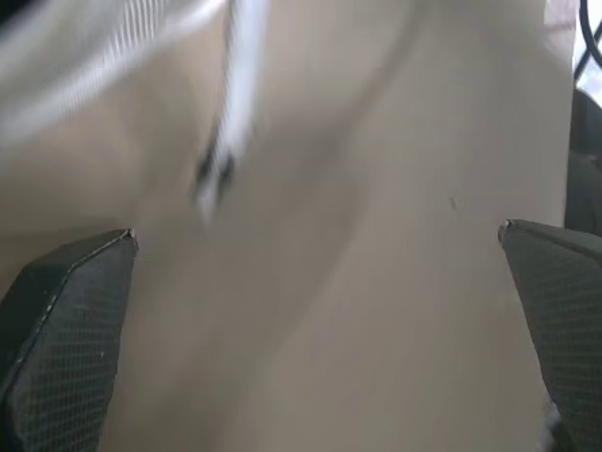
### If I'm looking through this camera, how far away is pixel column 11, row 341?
The camera is 61 mm from pixel column 11, row 341.

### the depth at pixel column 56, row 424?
About 66 mm from the camera.

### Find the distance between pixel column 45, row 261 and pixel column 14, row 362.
Best guess: 20 mm.

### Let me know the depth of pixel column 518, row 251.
The depth is 100 mm.

